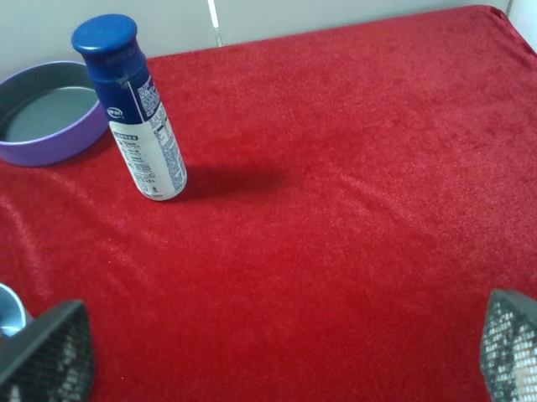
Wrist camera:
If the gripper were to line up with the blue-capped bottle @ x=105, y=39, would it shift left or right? Left
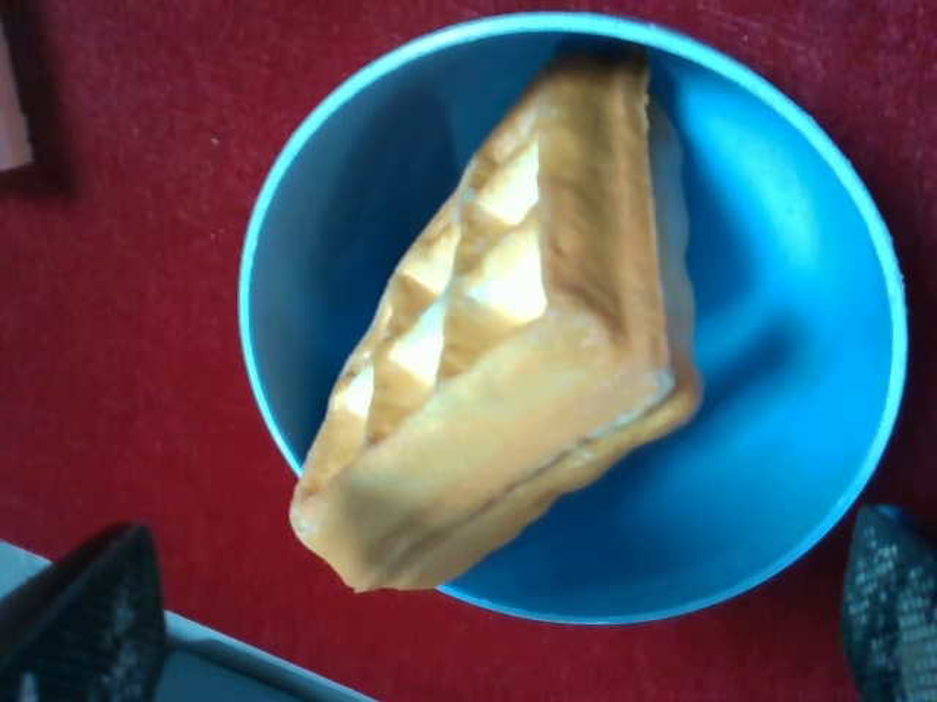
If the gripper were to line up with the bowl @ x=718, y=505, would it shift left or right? Right
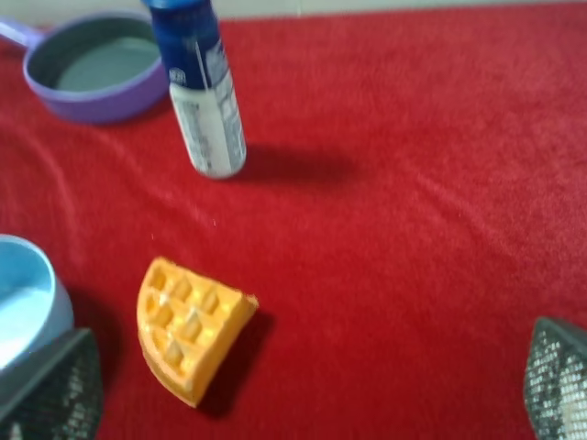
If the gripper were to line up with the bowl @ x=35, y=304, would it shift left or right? Left
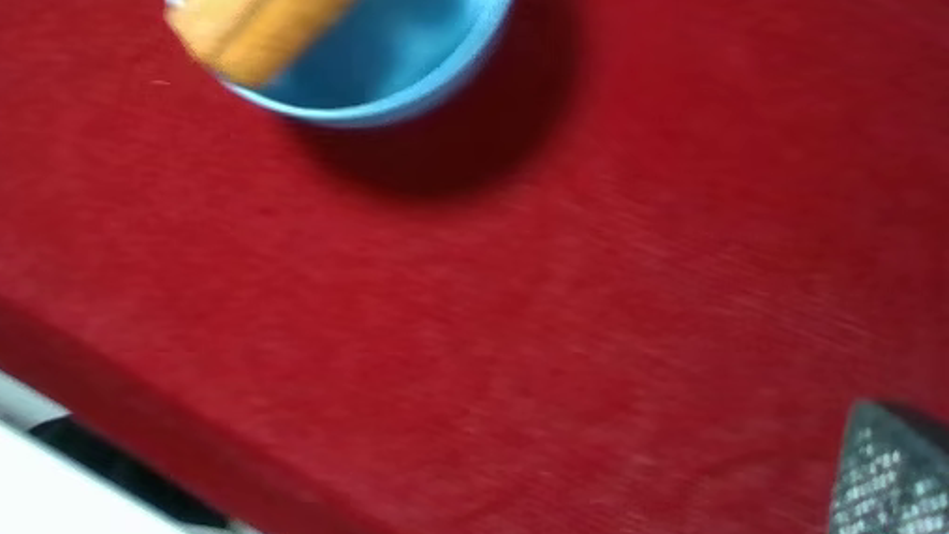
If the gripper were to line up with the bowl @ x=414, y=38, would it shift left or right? Right
